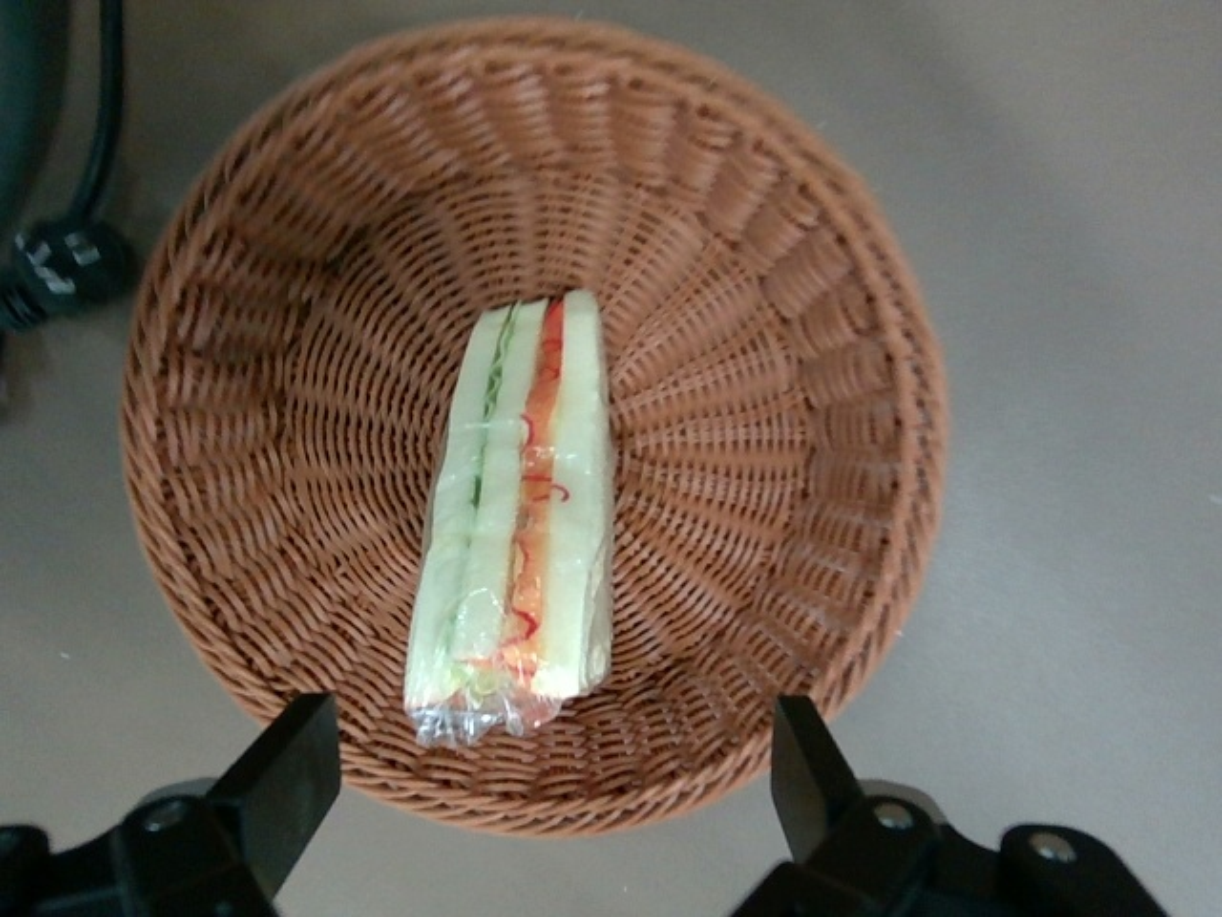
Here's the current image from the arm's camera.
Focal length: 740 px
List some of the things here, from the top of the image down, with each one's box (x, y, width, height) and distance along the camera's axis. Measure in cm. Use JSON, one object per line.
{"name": "brown wicker basket", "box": [122, 19, 823, 816], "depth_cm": 29.7}
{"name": "wrapped sandwich", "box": [405, 290, 208, 455], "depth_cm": 20.1}

